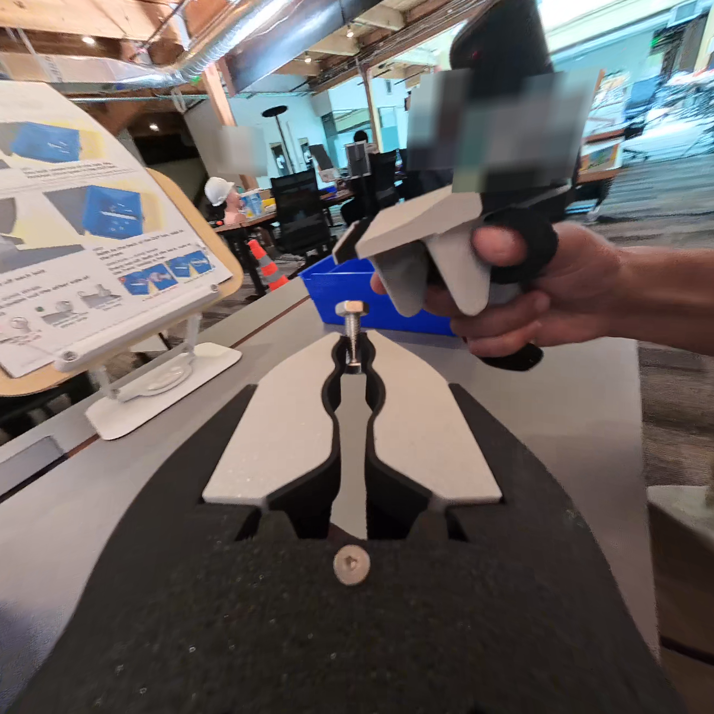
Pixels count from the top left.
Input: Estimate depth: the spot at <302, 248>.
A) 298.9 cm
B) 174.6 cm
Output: A
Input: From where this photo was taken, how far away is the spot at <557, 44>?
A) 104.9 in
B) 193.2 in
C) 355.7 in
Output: B
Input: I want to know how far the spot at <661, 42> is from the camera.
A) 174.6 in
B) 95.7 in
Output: A
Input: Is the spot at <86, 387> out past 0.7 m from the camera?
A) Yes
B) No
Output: A
